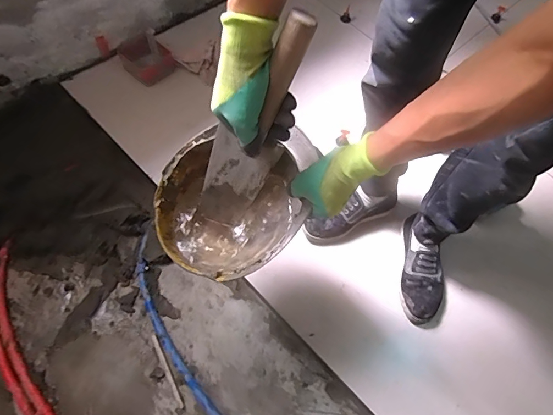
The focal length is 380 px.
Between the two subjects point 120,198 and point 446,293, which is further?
point 120,198

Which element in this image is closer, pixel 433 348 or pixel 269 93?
pixel 269 93

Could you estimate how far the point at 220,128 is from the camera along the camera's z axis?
545mm

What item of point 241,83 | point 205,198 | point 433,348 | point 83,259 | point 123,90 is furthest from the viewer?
point 123,90

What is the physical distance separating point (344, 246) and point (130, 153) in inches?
21.97

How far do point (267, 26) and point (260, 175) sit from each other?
9.31 inches

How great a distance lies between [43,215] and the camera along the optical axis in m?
0.89

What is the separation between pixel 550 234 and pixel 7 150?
1.29 meters

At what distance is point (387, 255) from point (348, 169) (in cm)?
45.7

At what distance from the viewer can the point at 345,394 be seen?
74.8 cm

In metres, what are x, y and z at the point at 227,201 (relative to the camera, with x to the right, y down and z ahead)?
(-0.074, -0.010, 0.619)

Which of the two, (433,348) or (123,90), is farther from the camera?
(123,90)

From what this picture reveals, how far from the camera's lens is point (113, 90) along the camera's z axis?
1.02 m

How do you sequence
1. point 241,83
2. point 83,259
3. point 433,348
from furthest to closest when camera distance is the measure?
point 83,259 > point 433,348 > point 241,83

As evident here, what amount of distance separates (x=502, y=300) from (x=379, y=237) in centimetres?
30.1

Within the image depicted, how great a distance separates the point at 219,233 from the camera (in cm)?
61.9

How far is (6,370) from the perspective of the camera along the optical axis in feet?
2.46

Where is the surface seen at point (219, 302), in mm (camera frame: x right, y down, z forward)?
(-117, 203, 832)

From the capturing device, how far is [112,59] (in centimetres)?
104.2

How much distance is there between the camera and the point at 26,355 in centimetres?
77.1

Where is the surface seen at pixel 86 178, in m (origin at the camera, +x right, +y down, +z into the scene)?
(-0.432, -0.066, 0.937)

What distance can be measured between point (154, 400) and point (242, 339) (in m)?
0.19

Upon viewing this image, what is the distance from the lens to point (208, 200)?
2.045 ft
